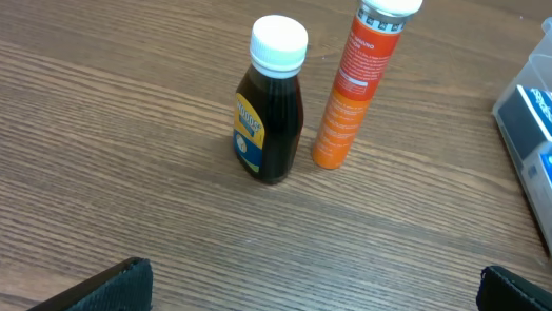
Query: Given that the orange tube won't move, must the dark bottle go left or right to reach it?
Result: Right.
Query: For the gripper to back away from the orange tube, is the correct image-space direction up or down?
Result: Down.
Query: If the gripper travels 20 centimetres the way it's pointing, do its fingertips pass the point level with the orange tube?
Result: Yes.
